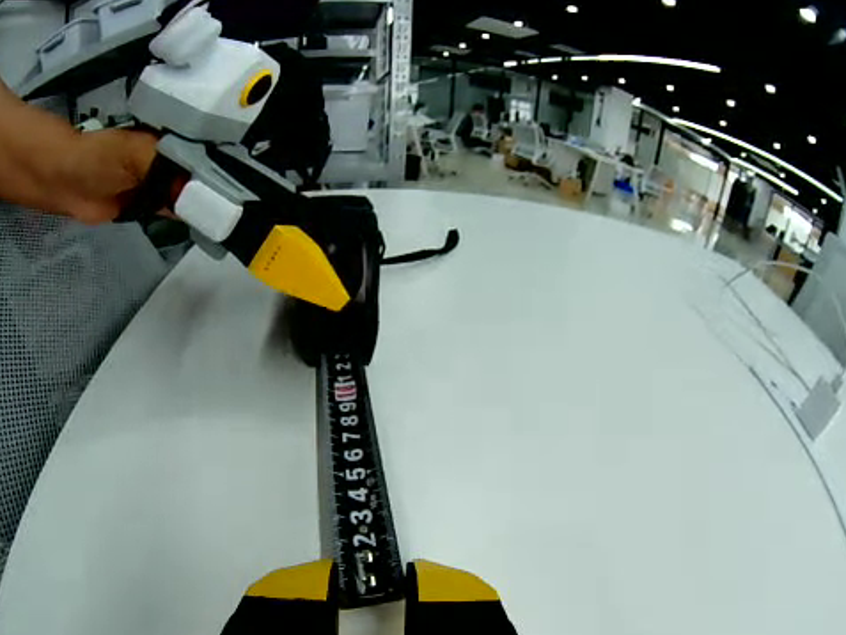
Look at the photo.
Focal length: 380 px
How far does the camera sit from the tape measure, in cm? Around 12.5 centimetres
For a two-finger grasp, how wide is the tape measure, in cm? Around 2.7 centimetres
